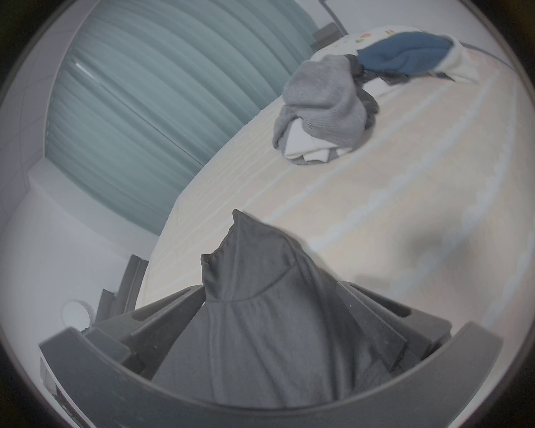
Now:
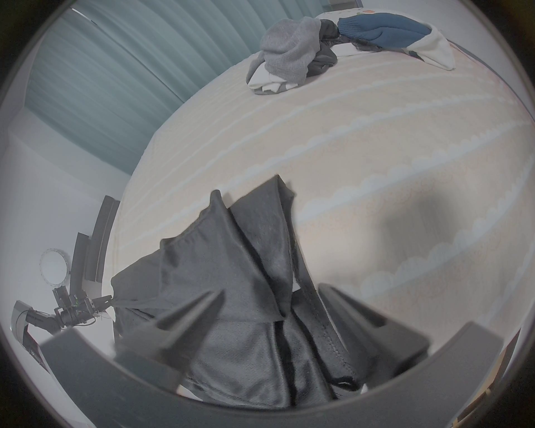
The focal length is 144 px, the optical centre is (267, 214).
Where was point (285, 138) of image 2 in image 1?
[380, 255]
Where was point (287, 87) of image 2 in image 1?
[338, 153]
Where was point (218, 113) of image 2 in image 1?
[248, 189]
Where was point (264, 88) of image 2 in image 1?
[307, 157]
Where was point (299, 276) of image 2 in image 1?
moved
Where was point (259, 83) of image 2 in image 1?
[299, 151]
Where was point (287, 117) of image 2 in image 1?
[366, 209]
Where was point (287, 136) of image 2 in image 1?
[382, 250]
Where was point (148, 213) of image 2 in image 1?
hidden
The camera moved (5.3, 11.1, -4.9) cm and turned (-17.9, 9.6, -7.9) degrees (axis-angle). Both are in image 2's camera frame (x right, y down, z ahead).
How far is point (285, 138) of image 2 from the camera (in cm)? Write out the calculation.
In image 1: (380, 255)
Lens distortion: too large to triangulate
Estimated depth ≈ 17.6 cm
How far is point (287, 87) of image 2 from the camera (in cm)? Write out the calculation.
In image 1: (338, 153)
Lens distortion: too large to triangulate
Estimated depth ≈ 22.1 cm
